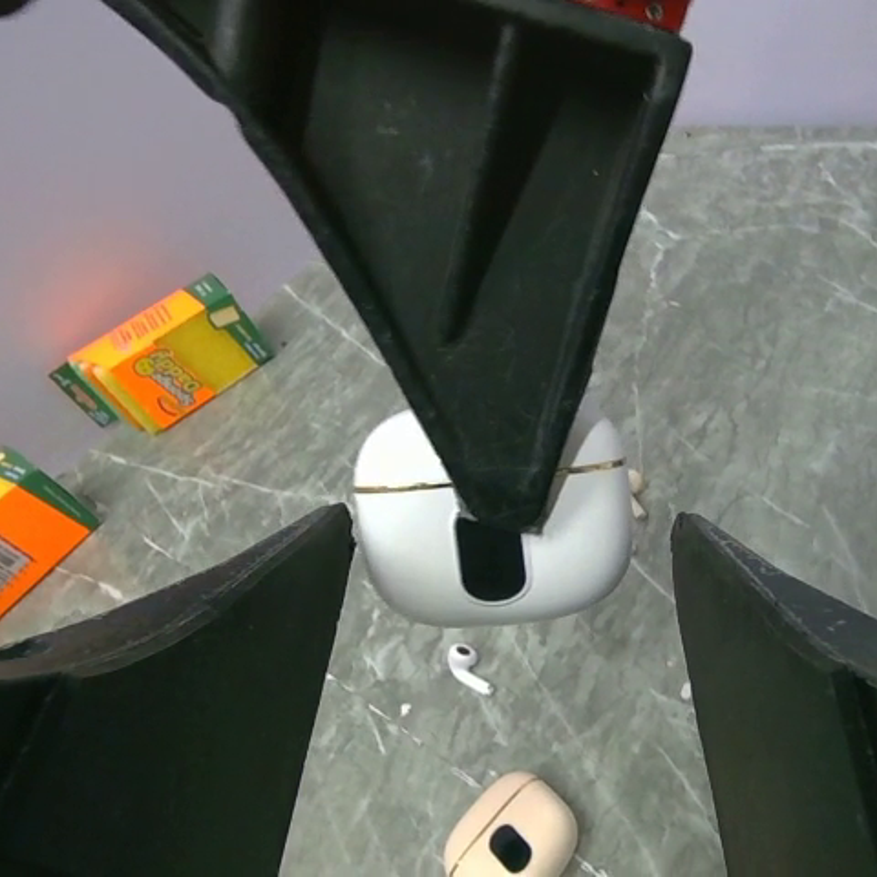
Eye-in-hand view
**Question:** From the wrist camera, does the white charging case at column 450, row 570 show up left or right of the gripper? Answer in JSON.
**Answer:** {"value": "left"}

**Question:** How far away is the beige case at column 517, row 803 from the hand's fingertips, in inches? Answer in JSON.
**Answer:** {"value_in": 8}

